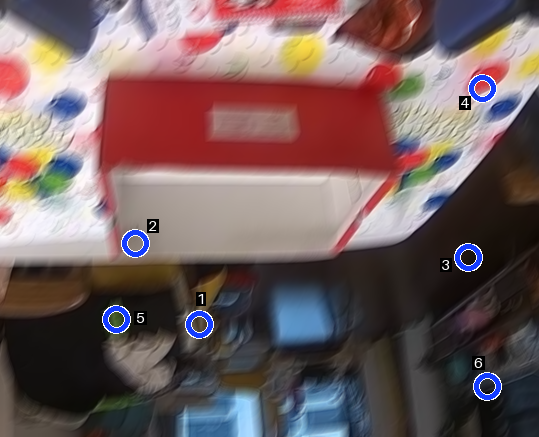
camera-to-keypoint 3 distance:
11 feet
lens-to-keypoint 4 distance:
2 feet
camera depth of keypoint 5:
7 feet
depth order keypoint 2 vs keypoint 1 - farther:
keypoint 1
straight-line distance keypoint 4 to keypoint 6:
14 feet
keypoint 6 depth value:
13 feet
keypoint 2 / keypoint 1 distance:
6 feet
